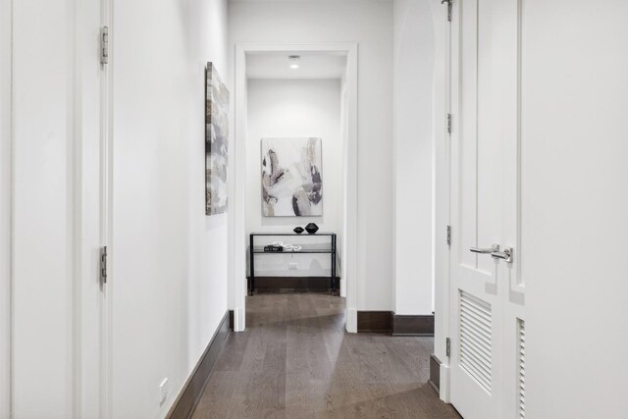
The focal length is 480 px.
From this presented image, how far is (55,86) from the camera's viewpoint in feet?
3.59

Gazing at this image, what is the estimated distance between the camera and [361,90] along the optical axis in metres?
3.98

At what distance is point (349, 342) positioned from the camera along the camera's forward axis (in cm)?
367

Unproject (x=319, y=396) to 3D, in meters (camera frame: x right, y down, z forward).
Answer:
(0.03, 1.03, 2.61)

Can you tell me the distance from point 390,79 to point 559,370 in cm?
301

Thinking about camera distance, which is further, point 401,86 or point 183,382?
point 401,86

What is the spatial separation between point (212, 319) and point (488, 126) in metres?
2.13

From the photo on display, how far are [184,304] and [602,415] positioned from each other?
5.91 ft

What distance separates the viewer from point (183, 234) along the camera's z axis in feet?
7.55

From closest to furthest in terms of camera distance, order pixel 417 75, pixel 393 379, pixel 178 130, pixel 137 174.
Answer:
pixel 137 174 → pixel 178 130 → pixel 393 379 → pixel 417 75

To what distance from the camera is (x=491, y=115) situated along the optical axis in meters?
2.03

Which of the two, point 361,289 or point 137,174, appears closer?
point 137,174

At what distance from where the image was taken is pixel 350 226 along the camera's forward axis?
4.00 m

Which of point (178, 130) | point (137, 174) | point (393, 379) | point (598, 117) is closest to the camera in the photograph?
point (598, 117)

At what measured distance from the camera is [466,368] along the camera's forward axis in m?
2.34

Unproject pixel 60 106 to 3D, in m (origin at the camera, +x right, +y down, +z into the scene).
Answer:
(-0.59, -0.24, 1.12)

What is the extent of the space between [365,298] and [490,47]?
97.0 inches

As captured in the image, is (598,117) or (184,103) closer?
(598,117)

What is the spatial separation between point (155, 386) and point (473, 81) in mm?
1912

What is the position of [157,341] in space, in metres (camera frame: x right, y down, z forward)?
(-0.62, 0.53, 1.89)

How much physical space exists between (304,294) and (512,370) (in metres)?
3.99

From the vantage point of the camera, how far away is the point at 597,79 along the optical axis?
1251mm

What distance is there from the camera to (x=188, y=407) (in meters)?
2.34
